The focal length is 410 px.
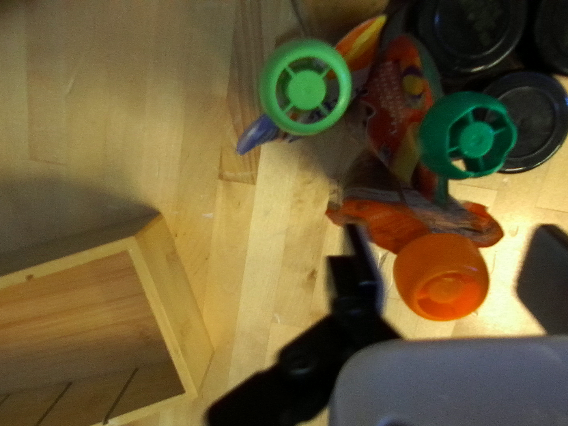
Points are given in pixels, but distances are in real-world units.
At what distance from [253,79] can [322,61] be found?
0.499 ft

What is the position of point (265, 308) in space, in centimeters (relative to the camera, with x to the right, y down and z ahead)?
(-1.5, 7.6, 32.8)

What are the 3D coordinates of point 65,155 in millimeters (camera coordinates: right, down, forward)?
(-161, -42, 302)

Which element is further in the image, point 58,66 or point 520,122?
point 58,66

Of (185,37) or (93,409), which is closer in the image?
(185,37)

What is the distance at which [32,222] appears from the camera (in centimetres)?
31.8

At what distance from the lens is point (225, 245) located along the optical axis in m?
0.315

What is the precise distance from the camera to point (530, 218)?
0.978 ft

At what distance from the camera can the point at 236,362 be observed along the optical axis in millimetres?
342

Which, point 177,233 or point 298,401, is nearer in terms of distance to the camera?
point 298,401

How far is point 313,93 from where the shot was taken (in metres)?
0.138

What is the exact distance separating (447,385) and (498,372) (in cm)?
1.0

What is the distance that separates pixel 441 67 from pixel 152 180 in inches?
8.27

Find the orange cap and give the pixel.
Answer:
(442, 276)

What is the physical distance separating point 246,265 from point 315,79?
20.4 centimetres

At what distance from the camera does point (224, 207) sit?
307 mm

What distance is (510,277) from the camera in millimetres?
311

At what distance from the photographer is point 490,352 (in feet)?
0.257
